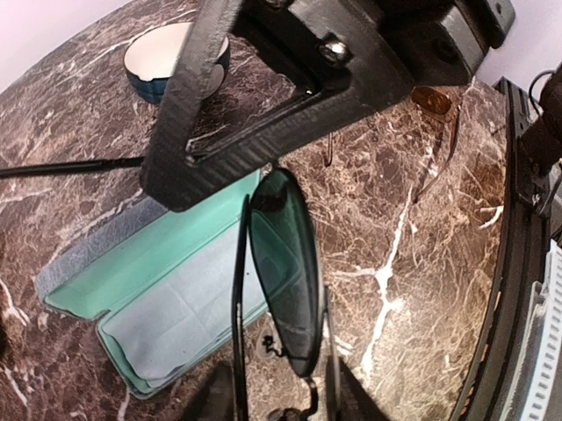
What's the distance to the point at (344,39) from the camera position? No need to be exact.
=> Its depth is about 7 centimeters.
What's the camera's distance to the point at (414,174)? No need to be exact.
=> Depth: 29 centimeters.
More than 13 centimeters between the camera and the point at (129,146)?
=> yes
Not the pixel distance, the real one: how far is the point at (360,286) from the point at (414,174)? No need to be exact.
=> My estimate is 14 centimeters.
